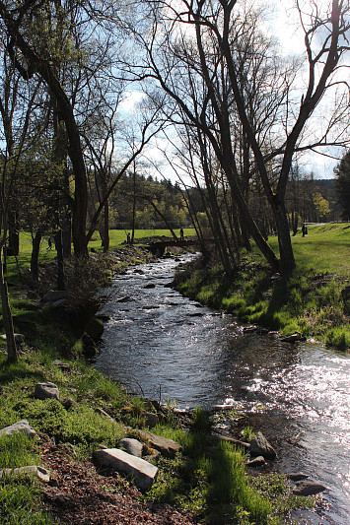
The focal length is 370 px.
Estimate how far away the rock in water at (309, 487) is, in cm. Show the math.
Endpoints: (292, 491), (325, 486)
Physical size ≈ 33.9 cm
Apparent size = sqrt((325 - 292)^2 + (491 - 486)^2) = 33 px
Distance from the camera = focal length * physical size / apparent size = 370 * 33.9 / 33 = 380.1 cm
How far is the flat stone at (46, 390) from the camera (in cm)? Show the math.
Endpoints: (34, 391), (59, 391)
Physical size ≈ 33.0 cm
Apparent size = 59 - 34 = 25 px
Distance from the camera = focal length * physical size / apparent size = 370 * 33.0 / 25 = 488.4 cm
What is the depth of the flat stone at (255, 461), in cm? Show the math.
Endpoints: (245, 464), (264, 459)
Physical size ≈ 22.8 cm
Apparent size = sqrt((264 - 245)^2 + (464 - 459)^2) = 20 px
Distance from the camera = focal length * physical size / apparent size = 370 * 22.8 / 20 = 421.8 cm
